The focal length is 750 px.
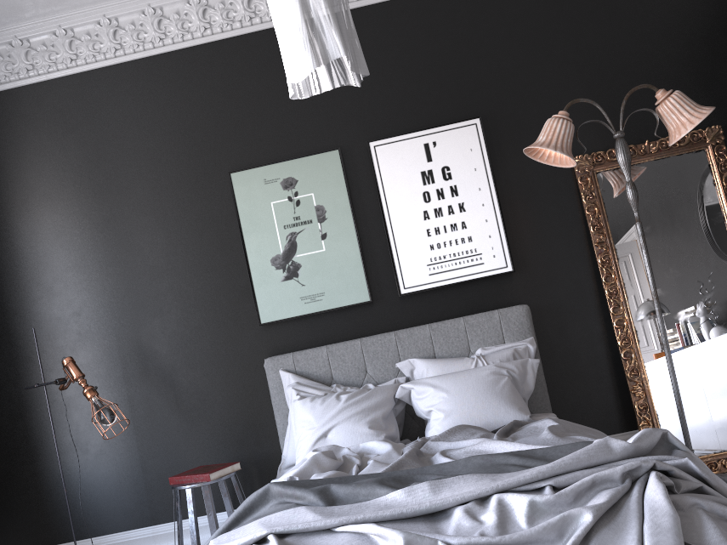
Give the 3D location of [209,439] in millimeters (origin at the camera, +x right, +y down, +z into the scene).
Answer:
(-1056, 1150, 5115)

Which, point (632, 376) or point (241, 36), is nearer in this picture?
point (632, 376)

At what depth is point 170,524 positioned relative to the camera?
5.08 metres

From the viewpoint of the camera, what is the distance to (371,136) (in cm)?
520

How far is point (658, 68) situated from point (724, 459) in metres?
2.59

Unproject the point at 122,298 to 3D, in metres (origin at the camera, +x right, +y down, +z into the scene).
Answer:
(-1.67, 0.18, 5.20)

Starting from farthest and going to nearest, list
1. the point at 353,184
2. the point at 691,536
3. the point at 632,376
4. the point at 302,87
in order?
1. the point at 353,184
2. the point at 632,376
3. the point at 691,536
4. the point at 302,87

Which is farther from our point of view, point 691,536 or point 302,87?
point 691,536

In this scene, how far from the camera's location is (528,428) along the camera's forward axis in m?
3.83

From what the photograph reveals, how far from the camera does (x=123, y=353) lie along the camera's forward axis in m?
5.18

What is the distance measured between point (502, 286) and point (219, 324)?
1941mm

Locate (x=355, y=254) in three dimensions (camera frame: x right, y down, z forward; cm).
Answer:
(-5, -12, 510)

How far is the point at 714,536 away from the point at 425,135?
3.38 m

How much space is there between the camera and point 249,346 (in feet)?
16.9

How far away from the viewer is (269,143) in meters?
5.22

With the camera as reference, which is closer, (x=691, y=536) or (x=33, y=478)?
(x=691, y=536)

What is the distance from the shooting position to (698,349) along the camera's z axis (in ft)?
16.0

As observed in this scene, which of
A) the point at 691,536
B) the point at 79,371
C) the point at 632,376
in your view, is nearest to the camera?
the point at 691,536

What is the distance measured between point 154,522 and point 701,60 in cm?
484

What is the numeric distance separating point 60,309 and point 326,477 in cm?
280

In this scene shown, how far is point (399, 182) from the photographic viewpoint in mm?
5119

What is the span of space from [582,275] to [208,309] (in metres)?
2.54

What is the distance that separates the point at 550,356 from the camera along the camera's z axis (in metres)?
5.05
